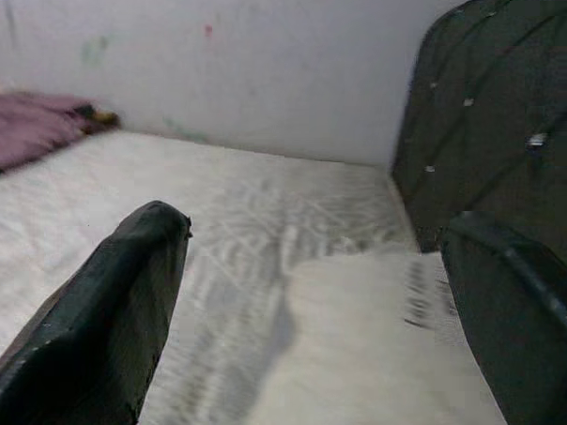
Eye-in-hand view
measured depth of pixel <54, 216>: 89.1 centimetres
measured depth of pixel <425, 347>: 40.6 centimetres
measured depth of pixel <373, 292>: 50.1 centimetres
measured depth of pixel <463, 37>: 84.7 centimetres
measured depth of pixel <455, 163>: 76.9 centimetres
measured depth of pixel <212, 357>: 58.7 centimetres
